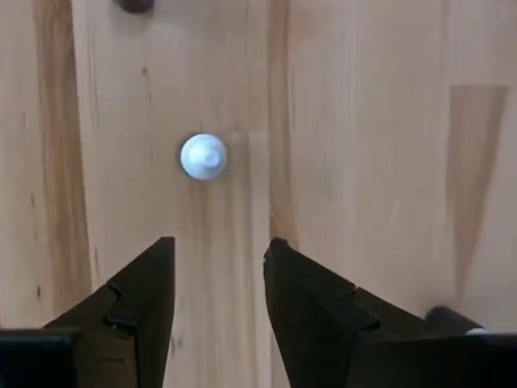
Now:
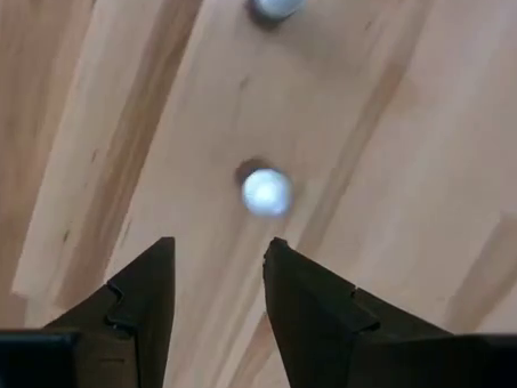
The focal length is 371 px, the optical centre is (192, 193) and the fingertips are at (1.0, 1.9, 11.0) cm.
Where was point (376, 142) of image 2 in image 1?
[294, 72]
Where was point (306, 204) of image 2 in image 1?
[259, 159]
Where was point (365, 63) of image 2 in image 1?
[248, 4]
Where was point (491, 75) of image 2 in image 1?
out of view
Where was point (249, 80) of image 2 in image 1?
[148, 66]
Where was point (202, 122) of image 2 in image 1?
[122, 120]
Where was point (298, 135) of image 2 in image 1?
[218, 94]
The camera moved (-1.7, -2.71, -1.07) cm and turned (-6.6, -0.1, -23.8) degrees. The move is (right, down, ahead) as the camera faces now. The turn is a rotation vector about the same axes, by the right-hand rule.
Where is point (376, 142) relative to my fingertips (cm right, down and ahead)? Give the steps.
Same point in image 1: (294, 72)
Lens distortion: small
With the camera's turn undone = (294, 72) rotated by (6.6, 0.1, 23.8) degrees = (349, 79)
Parallax in y = 79 - 142 = -63 px
Pixels from centre = 79 - 193 = -114 px
Depth = (focal length * move down - pixels from centre * move ahead) / parallax = (371 * (-2.71) - (-114) * (-1.07)) / (-63) = (-1005.41 - 121.98) / (-63) = -1127.39 / (-63) = 17.9 cm
Right of the camera = (x - centre x) * depth / focal length = (376 - 192) * 17.9 / 371 = 8.9 cm
Down from the camera = (y - centre y) * depth / focal length = (142 - 193) * 17.9 / 371 = -2.5 cm
Offset = (right, down, depth) - fingertips = (8.9, -2.5, 17.9) - (1.0, 1.9, 11.0) = (7.9, -4.4, 6.9) cm
If I closed now, would that point be between the fingertips? no
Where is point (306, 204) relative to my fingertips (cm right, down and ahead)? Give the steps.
Same point in image 1: (259, 159)
Lens distortion: small
With the camera's turn undone = (259, 159) rotated by (6.6, 0.1, 23.8) degrees = (277, 147)
Parallax in y = 147 - 204 = -57 px
Pixels from centre = 147 - 193 = -46 px
Depth = (focal length * move down - pixels from centre * move ahead) / parallax = (371 * (-2.71) - (-46) * (-1.07)) / (-57) = (-1005.41 - 49.22) / (-57) = -1054.63 / (-57) = 18.5 cm
Right of the camera = (x - centre x) * depth / focal length = (306 - 192) * 18.5 / 371 = 5.7 cm
Down from the camera = (y - centre y) * depth / focal length = (204 - 193) * 18.5 / 371 = 0.5 cm
Offset = (right, down, depth) - fingertips = (5.7, 0.5, 18.5) - (1.0, 1.9, 11.0) = (4.7, -1.4, 7.5) cm
If I closed now, would that point be between the fingertips? no
